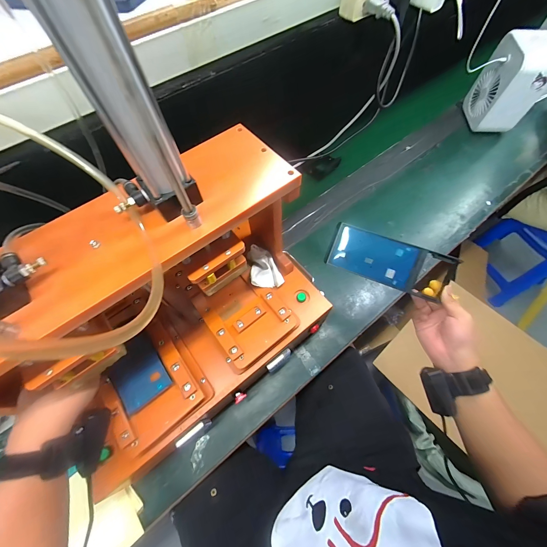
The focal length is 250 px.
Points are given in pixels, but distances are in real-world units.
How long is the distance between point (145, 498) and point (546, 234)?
63.79 inches

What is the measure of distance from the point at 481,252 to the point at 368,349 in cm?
76.1

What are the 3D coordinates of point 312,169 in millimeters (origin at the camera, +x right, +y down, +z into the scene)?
(119, -315, 770)

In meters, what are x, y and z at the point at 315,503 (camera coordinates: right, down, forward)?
(0.061, 0.331, 0.366)

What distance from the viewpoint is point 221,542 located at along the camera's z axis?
436 millimetres

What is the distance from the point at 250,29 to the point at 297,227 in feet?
1.380

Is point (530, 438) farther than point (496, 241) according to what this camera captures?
No

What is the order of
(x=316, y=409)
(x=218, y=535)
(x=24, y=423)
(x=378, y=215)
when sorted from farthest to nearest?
(x=378, y=215), (x=316, y=409), (x=218, y=535), (x=24, y=423)

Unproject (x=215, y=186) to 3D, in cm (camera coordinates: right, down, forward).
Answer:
(-6.4, -9.6, 28.1)

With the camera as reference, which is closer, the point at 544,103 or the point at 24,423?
the point at 24,423

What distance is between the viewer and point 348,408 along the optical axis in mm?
508

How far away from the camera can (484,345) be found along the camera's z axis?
93.0 centimetres

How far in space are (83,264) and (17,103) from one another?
0.163 meters

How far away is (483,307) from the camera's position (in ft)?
2.832

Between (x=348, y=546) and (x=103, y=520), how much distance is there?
1.254 feet

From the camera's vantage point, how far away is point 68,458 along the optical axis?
0.949 feet

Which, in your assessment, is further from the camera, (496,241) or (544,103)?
(496,241)

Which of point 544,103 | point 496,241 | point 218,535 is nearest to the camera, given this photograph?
point 218,535

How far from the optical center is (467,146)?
33.22 inches

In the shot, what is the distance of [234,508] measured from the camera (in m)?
0.463

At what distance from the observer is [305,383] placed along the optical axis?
513mm

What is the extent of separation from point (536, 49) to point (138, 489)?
143.2cm

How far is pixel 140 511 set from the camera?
431 mm
